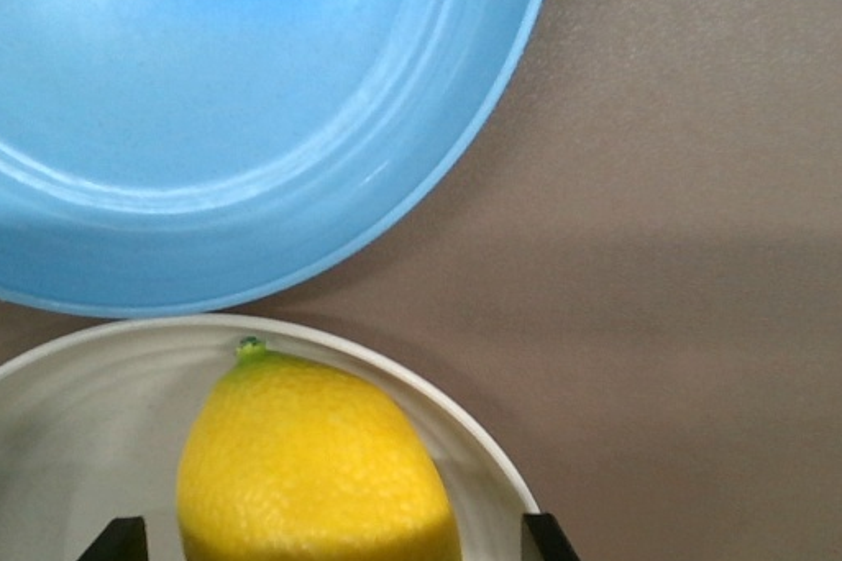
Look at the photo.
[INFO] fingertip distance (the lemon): 0.032 m
